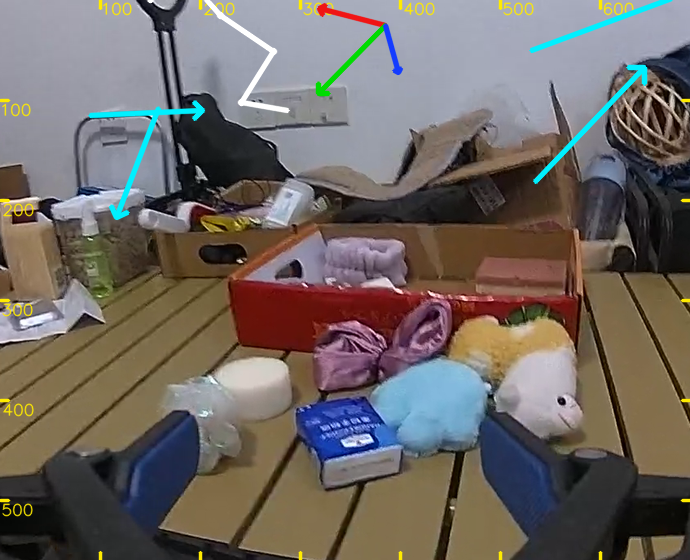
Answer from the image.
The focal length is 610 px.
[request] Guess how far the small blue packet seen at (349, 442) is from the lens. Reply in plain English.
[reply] Looks like 37.0 centimetres.
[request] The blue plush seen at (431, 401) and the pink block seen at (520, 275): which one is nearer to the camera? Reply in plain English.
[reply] The blue plush is closest.
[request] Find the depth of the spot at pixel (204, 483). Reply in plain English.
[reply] The depth is 37.8 centimetres.
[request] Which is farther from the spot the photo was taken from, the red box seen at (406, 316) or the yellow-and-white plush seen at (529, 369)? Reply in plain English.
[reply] The red box, I'd say.
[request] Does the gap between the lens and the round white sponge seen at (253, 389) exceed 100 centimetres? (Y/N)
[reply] N
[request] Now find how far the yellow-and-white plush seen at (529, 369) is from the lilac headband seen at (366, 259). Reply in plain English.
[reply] Close to 31.3 centimetres.
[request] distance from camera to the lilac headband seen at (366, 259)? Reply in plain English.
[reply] Approximately 69.0 centimetres.
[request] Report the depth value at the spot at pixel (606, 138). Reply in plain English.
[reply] Depth: 116.8 centimetres.
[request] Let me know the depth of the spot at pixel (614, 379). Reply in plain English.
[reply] The depth is 46.2 centimetres.
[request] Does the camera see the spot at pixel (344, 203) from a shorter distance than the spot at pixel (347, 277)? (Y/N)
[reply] N
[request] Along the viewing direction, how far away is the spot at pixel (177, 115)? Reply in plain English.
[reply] Depth: 116.2 centimetres.
